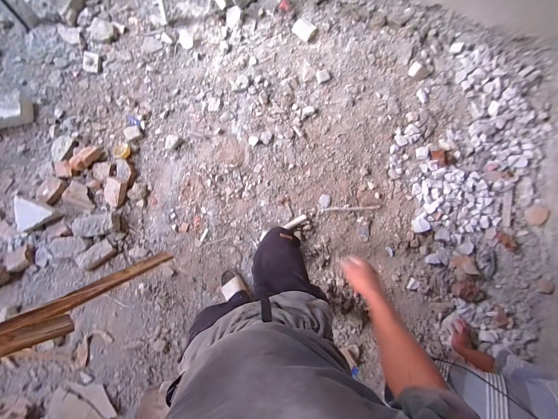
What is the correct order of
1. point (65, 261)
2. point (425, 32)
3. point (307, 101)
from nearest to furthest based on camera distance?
point (65, 261) < point (307, 101) < point (425, 32)

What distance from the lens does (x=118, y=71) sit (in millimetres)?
1306

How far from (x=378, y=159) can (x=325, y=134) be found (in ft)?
1.169

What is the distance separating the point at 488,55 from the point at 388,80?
31.32 inches

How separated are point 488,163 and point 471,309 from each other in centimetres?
90.1

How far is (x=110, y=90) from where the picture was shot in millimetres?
1307

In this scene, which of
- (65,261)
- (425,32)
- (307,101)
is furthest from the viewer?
(425,32)

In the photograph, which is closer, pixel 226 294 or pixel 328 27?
pixel 226 294

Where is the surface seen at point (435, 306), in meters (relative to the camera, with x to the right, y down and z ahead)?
(0.872, 0.540, 1.355)

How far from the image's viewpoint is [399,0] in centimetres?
153.6

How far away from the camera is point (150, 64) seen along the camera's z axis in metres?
1.349

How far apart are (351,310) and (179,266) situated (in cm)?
93.0

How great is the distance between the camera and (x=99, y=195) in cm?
125.1

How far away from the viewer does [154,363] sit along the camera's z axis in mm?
1159

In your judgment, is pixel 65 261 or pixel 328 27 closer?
pixel 65 261

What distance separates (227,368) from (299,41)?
1.709 m

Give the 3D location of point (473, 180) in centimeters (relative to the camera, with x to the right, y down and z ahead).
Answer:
(119.1, -17.5, 149.1)

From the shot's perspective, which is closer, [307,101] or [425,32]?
[307,101]

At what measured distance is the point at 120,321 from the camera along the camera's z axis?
45.80 inches

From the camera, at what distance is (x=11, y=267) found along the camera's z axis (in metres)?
1.112

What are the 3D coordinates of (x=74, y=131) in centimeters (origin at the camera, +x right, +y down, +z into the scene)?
(-106.2, -40.6, 126.2)

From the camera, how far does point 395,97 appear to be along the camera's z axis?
1.528 m

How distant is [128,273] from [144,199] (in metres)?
0.946
